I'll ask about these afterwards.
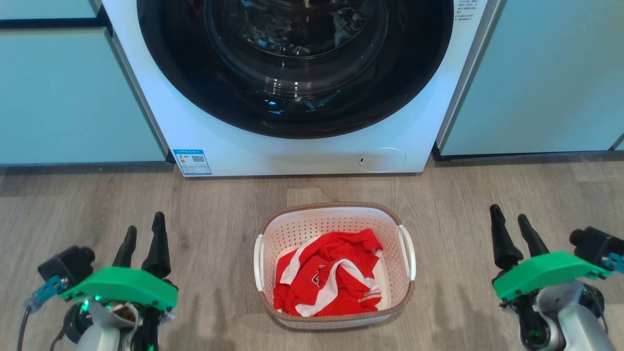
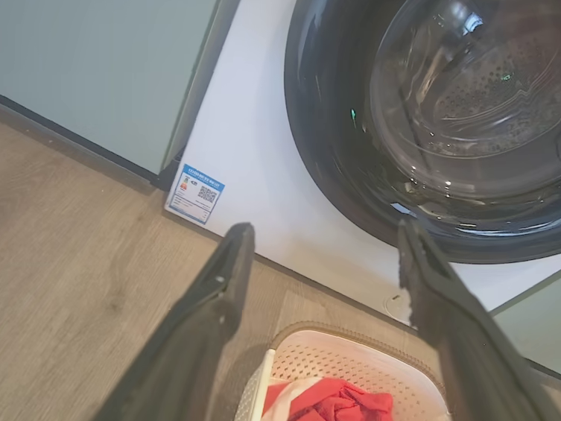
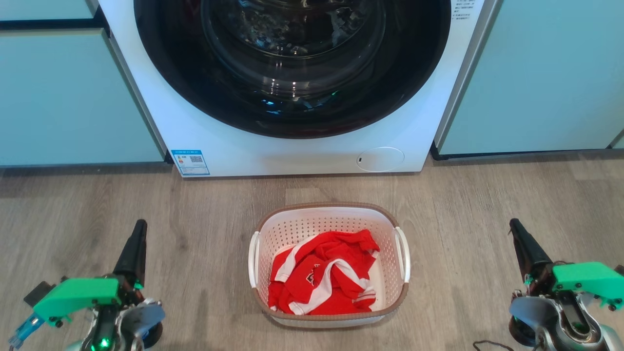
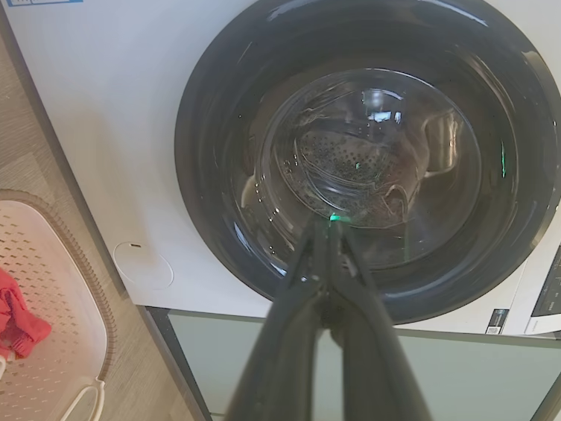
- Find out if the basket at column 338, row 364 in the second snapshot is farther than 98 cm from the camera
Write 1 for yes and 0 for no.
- 0
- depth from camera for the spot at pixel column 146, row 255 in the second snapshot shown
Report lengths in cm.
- Approx. 62.6 cm.
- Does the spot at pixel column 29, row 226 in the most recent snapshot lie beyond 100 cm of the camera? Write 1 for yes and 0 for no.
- 0
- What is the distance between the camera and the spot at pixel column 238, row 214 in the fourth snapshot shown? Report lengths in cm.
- Approx. 52.4 cm.
